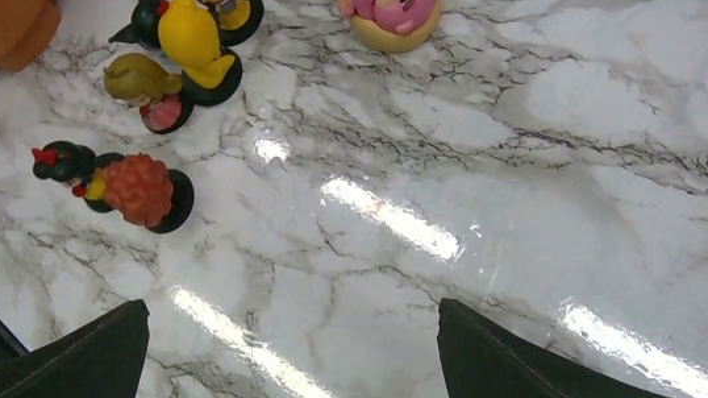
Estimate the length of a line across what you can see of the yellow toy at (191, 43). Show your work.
Actual size ≈ 6.9 cm
Opposite edges: (168, 7), (226, 98)
Size in pixels = sqrt((226 - 168)^2 + (98 - 7)^2) = 108 px
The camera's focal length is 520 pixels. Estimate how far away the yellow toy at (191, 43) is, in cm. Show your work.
Depth = focal length * actual size / size in pixels = 520 * 6.9 / 108 = 33.2 cm
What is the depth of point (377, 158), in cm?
31.8
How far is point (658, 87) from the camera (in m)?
0.271
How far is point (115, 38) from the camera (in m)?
0.375
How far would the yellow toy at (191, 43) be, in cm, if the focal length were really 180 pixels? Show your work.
Depth = focal length * actual size / size in pixels = 180 * 6.9 / 108 = 11.5 cm
